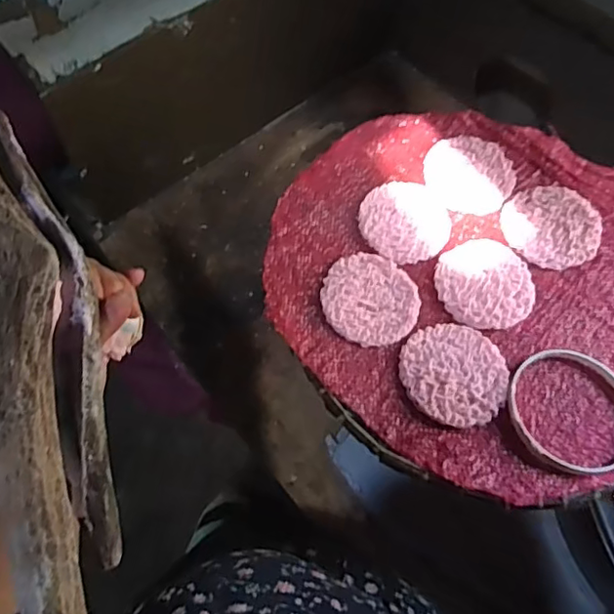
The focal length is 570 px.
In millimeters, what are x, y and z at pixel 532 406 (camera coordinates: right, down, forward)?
(165, 70, 443)

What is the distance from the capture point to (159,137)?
664mm

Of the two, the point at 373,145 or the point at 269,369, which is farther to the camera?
the point at 269,369

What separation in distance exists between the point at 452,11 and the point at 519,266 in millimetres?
492

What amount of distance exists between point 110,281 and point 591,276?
0.388 m

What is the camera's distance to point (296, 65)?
0.768m

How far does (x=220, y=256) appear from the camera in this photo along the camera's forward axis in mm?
723

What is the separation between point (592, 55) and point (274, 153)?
0.430m

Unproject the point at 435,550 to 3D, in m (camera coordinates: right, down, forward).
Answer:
(0.119, 0.225, 0.570)

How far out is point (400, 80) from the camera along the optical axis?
2.834 feet

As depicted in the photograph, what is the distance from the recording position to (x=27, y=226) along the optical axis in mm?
270

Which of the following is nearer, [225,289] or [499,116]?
[225,289]

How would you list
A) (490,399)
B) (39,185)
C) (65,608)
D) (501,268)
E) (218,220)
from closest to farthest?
(65,608) < (39,185) < (490,399) < (501,268) < (218,220)

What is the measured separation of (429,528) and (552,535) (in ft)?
0.464

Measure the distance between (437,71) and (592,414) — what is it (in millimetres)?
591

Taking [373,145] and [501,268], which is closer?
[501,268]

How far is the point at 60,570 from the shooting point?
226mm

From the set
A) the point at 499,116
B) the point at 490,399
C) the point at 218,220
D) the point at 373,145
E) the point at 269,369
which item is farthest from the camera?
the point at 499,116

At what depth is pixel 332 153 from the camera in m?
0.528

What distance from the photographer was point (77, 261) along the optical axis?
0.289 metres

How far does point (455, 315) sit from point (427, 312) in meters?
0.022

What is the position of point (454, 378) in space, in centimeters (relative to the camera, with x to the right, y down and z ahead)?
(10.9, 5.0, 44.5)

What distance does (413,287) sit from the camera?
1.566 ft
